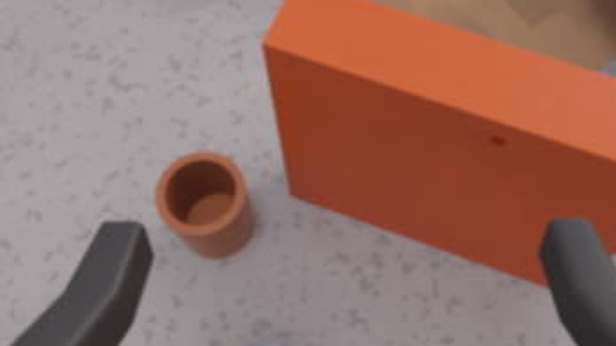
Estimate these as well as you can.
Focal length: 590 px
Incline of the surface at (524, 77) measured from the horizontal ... 0°
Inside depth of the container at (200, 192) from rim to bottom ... 3.9 cm
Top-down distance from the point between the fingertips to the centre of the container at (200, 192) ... 7.9 cm
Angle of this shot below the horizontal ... 67°
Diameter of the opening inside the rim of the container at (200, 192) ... 3.0 cm
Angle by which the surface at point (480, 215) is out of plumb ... 0°
